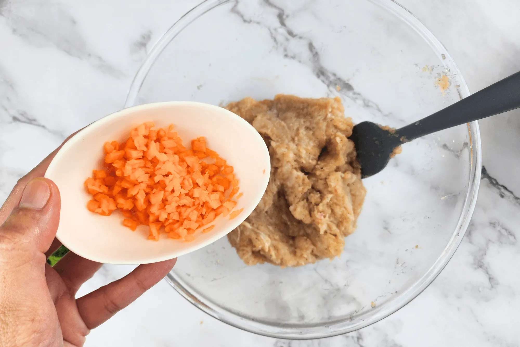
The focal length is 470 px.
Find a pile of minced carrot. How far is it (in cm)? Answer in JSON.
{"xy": [162, 183], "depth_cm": 24.5}
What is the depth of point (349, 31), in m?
0.32
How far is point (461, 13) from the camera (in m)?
0.35
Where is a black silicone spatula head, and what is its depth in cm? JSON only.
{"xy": [373, 147], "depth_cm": 30.0}
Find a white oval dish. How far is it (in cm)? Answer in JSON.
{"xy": [118, 128], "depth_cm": 25.1}
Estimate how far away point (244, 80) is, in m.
0.34
